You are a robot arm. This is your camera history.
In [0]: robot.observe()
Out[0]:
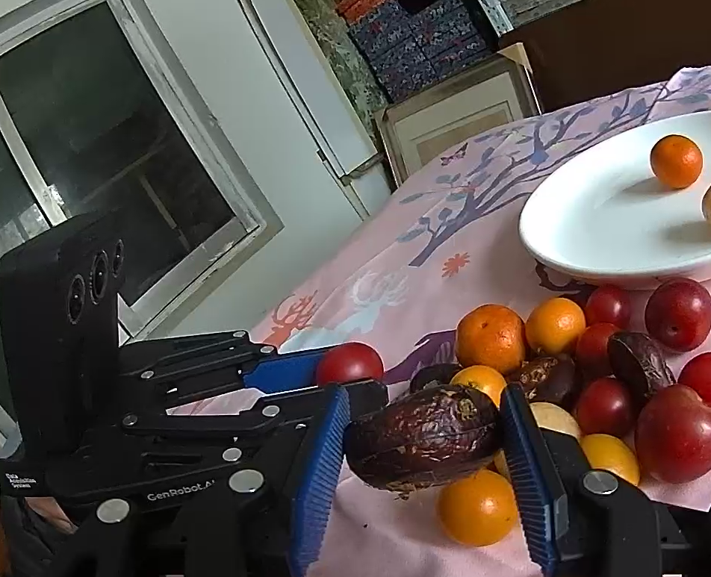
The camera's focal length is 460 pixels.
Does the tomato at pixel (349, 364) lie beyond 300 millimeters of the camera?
No.
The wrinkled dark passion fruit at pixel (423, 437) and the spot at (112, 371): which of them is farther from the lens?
spot at (112, 371)
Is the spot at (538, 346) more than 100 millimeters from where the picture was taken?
Yes.
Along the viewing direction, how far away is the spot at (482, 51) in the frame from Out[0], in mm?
1331
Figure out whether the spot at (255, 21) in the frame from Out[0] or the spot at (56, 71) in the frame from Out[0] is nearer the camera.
spot at (56, 71) in the frame from Out[0]
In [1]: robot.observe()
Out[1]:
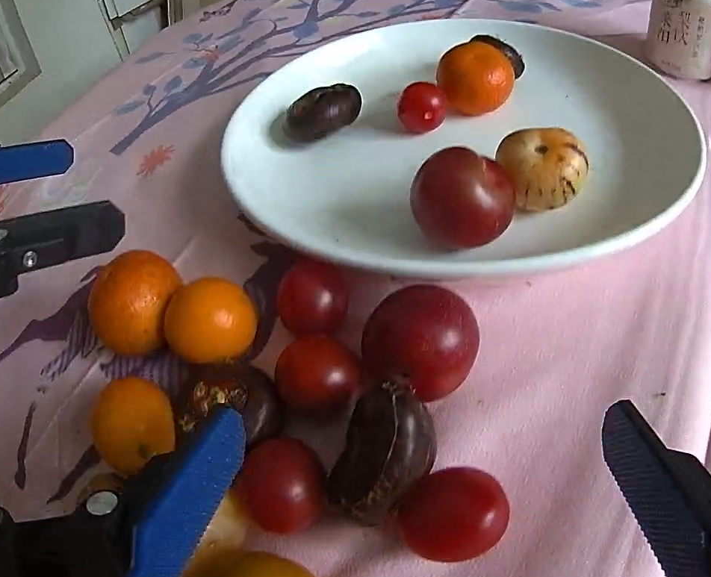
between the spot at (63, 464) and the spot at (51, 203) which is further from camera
spot at (51, 203)
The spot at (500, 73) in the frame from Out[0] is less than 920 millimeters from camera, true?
No.
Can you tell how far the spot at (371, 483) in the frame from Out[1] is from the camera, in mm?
114
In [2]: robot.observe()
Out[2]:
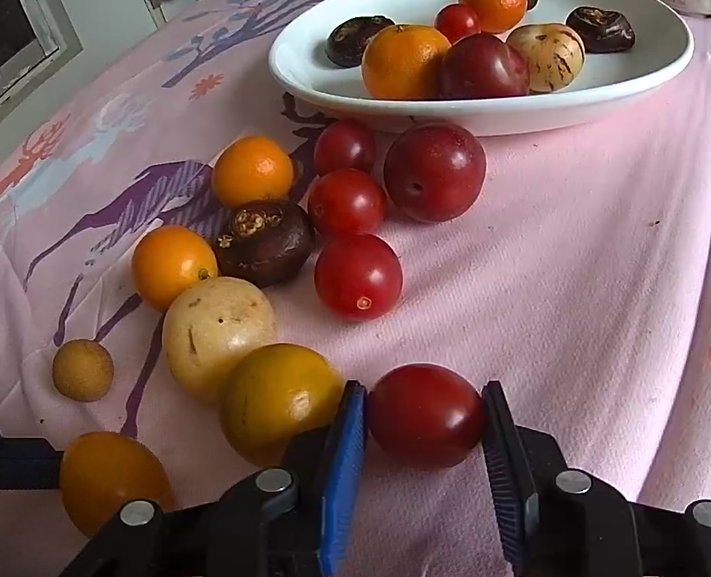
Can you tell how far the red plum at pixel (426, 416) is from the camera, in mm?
105
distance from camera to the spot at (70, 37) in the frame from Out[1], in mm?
1035
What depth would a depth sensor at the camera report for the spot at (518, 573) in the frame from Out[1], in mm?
111
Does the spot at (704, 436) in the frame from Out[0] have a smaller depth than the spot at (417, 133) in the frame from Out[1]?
Yes.
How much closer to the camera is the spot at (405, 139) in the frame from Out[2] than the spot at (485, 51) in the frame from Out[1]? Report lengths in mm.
63
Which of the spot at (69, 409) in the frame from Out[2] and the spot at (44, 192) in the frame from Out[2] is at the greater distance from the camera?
spot at (44, 192) in the frame from Out[2]
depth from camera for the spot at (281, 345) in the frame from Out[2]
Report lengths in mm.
127
